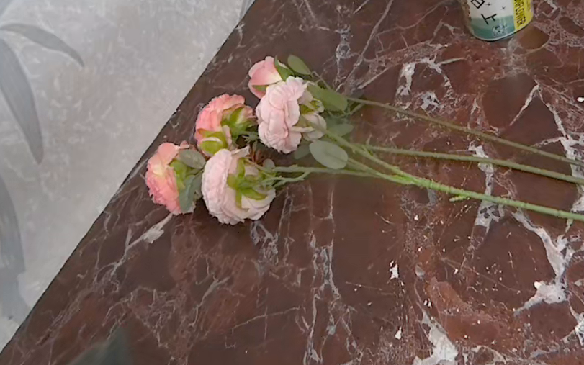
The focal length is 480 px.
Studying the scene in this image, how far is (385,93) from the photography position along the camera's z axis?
56.3 cm

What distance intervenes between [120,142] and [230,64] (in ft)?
0.58

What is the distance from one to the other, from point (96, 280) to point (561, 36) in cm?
58.0

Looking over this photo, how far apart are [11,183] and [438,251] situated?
1.555 ft

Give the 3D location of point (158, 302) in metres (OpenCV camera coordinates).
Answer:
(-0.130, 0.108, 0.547)

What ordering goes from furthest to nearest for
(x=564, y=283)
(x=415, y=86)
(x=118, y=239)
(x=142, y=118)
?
(x=142, y=118), (x=118, y=239), (x=415, y=86), (x=564, y=283)

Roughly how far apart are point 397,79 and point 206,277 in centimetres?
29.3

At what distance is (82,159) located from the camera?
657 mm

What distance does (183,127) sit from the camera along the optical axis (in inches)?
27.37

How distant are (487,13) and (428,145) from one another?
0.530 feet

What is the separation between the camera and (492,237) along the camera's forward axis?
1.365 ft

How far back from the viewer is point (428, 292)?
1.376 feet

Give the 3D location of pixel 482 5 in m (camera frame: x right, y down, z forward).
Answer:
(0.214, -0.185, 0.496)

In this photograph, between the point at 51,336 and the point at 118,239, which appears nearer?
the point at 51,336

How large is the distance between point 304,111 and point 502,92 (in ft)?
0.70

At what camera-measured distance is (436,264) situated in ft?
1.41

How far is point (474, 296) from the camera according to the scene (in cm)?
40.0

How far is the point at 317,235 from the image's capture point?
0.50 metres

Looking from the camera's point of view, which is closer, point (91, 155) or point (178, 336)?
point (178, 336)

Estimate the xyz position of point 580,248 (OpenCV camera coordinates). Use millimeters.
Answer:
(236, 51, 377)

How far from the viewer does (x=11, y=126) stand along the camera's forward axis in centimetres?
59.1

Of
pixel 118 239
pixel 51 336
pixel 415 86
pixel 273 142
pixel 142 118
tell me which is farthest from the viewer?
pixel 142 118
